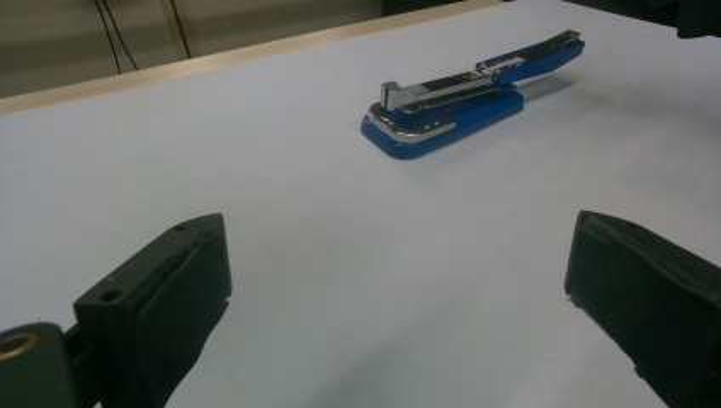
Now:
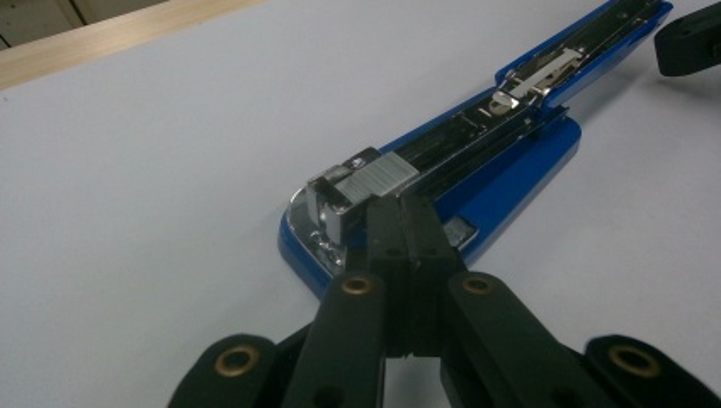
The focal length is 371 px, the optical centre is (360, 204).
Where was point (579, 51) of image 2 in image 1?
[523, 58]
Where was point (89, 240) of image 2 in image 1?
[271, 120]
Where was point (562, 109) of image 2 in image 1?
[511, 85]
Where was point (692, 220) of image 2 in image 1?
[574, 139]
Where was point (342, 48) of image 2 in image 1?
[398, 60]
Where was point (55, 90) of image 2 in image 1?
[242, 67]
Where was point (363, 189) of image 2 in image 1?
[405, 90]
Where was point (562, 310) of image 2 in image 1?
[493, 160]
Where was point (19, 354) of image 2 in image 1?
[250, 149]
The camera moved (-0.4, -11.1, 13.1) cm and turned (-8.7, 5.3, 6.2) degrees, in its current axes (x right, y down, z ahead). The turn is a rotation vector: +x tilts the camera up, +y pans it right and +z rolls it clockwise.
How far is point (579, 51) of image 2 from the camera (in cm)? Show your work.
In image 1: (523, 58)
Lens distortion: small
With the camera's turn undone = (523, 58) rotated by (8.7, -5.3, -6.2) degrees = (474, -21)
Shift in x = 474 - 579 = -105 px
Pixels from centre = 474 - 360 = 114 px
Depth = (focal length * move right - pixels from centre * move ahead) / shift = (371 * (-0.4) - 114 * 13.1) / (-105) = (-148.4 - 1493.4) / (-105) = -1641.8 / (-105) = 15.6 cm
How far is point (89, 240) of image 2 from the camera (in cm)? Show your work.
In image 1: (271, 120)
Lens distortion: small
With the camera's turn undone = (271, 120) rotated by (8.7, -5.3, -6.2) degrees = (216, 68)
Shift in y = 68 - 240 = -172 px
Pixels from centre = 68 - 204 = -136 px
Depth = (focal length * move down - pixels from centre * move ahead) / shift = (371 * (-11.1) - (-136) * 13.1) / (-172) = (-4118.1 - (-1781.6)) / (-172) = -2336.5 / (-172) = 13.6 cm
